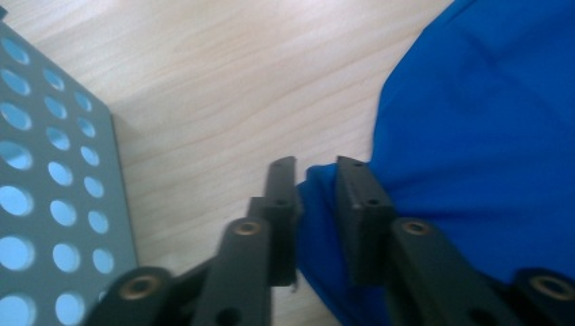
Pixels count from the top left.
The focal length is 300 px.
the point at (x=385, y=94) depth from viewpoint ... 14 cm
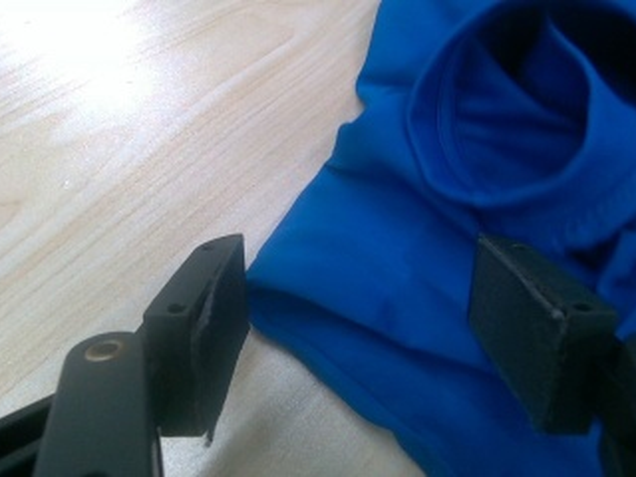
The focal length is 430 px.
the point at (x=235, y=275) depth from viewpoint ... 9 cm
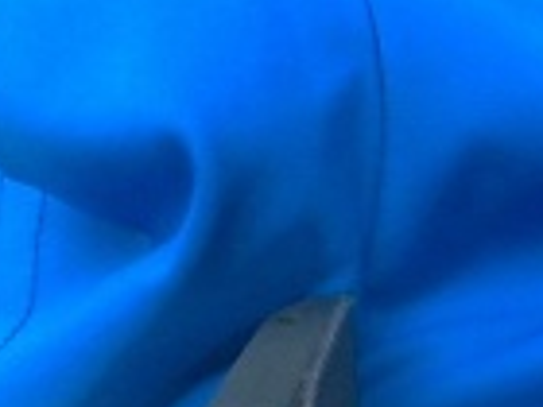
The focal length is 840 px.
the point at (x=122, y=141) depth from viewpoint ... 9 cm
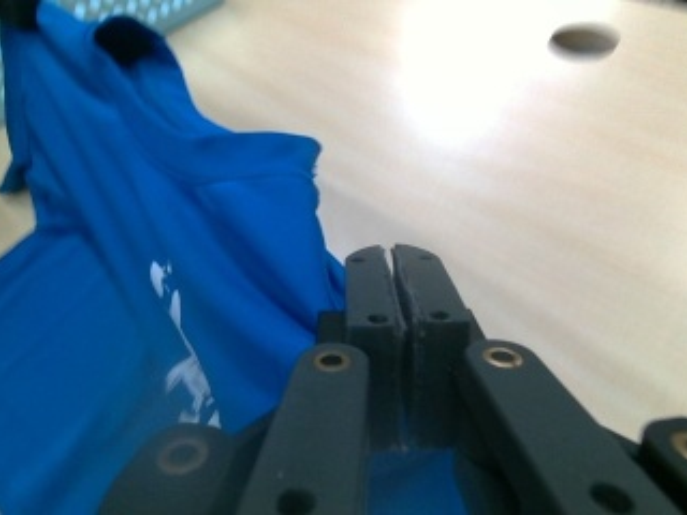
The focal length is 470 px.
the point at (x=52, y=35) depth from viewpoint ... 27 cm
